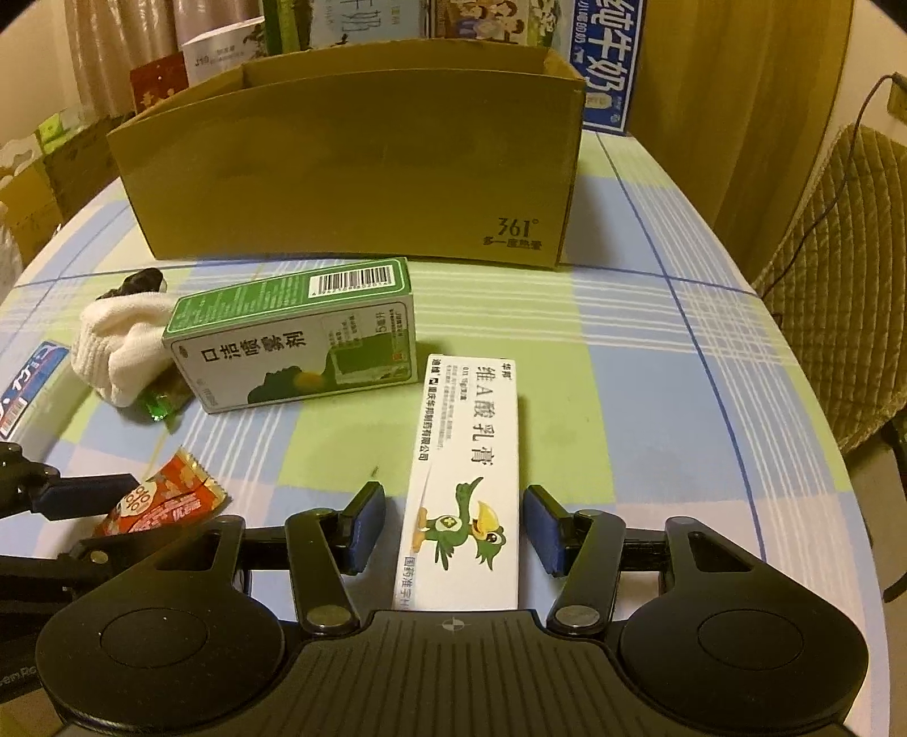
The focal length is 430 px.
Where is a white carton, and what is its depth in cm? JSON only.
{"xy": [458, 561], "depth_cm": 11.7}
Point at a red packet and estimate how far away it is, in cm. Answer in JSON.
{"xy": [181, 495], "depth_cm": 15.6}
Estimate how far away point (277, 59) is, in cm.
31.4
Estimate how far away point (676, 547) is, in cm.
7.4
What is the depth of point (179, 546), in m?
0.070
